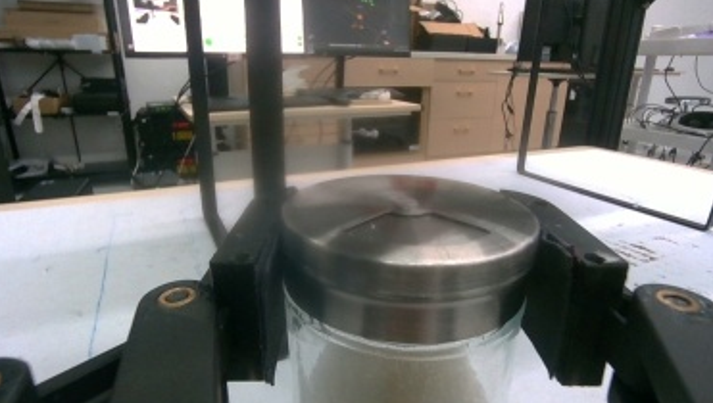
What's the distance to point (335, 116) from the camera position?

Approx. 1.34 m.

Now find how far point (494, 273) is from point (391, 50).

Approx. 1.77 m.

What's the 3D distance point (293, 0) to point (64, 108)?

Approx. 1.82 m.

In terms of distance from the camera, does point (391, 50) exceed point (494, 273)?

Yes.

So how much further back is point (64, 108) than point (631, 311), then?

Approx. 2.39 m.

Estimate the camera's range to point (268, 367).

Approx. 0.08 m.

